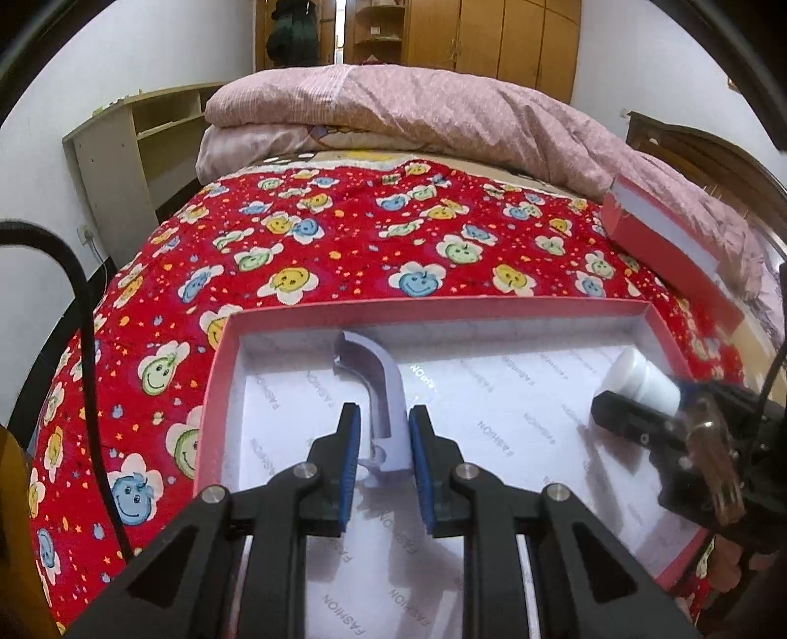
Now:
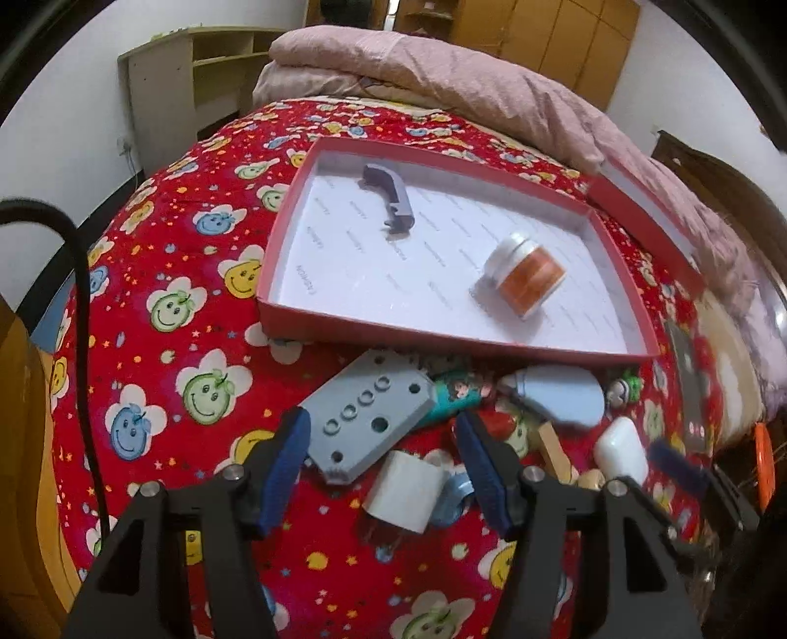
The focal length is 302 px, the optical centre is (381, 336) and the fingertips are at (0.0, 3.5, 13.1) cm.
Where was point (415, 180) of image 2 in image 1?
[410, 346]
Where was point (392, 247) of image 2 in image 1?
[385, 526]
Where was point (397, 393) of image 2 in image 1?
out of view
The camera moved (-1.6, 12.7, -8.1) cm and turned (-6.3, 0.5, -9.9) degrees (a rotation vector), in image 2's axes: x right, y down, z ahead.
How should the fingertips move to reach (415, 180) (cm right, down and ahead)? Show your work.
Same point in image 1: (410, 346)
Lens distortion: too large to triangulate
Depth ~ 23.5 cm
Right of the camera ~ 3.0 cm
Down from the camera ~ -13.4 cm
From the fingertips = (right, down, depth) - fingertips = (3.0, -13.4, 23.5) - (0.0, 3.5, 13.1) = (3.0, -16.9, 10.4) cm
Between the fingers? no
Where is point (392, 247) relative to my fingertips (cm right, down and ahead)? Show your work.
Same point in image 1: (385, 526)
Lens distortion: too large to triangulate
Depth ~ 19.3 cm
Right of the camera ~ 0.7 cm
Down from the camera ~ -5.9 cm
From the fingertips = (right, down, depth) - fingertips = (0.7, -5.9, 19.3) - (0.0, 3.5, 13.1) = (0.7, -9.4, 6.2) cm
Between the fingers? no
